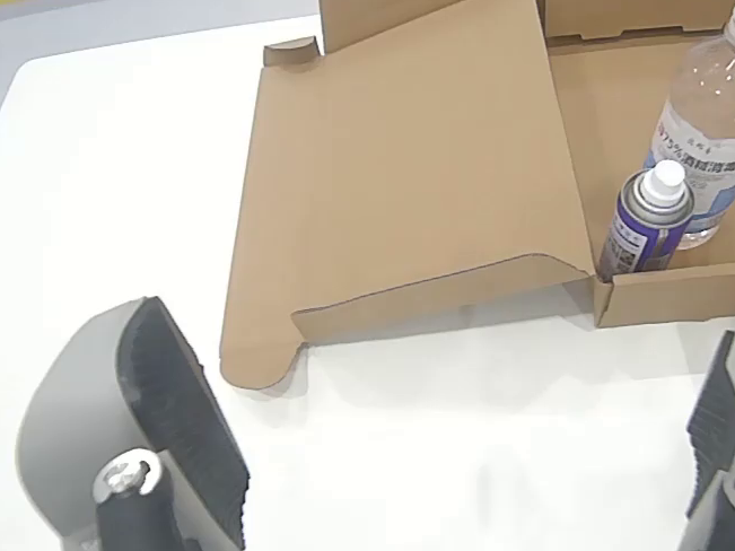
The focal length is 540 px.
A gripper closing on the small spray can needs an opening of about 41 mm.
